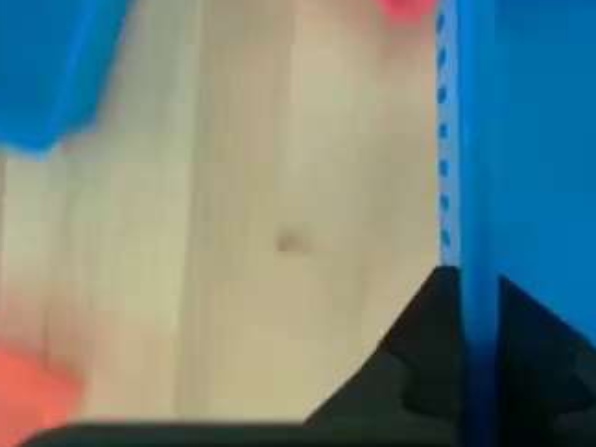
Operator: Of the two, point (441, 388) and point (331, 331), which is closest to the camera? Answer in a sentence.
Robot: That would be point (441, 388).
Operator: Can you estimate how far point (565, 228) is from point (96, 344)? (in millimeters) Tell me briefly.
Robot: Straight line: 249 mm.
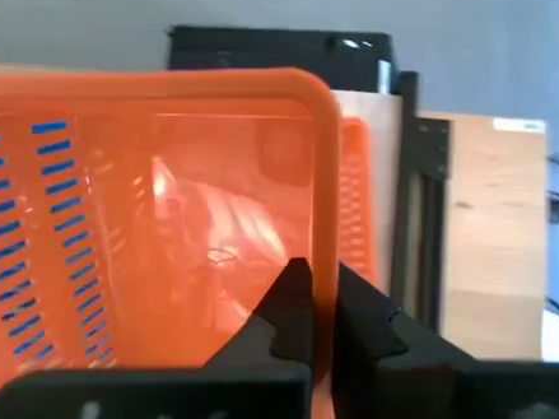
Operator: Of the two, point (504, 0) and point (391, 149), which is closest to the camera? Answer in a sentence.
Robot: That would be point (391, 149).
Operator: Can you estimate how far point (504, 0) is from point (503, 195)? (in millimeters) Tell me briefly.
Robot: Straight line: 1212 mm.
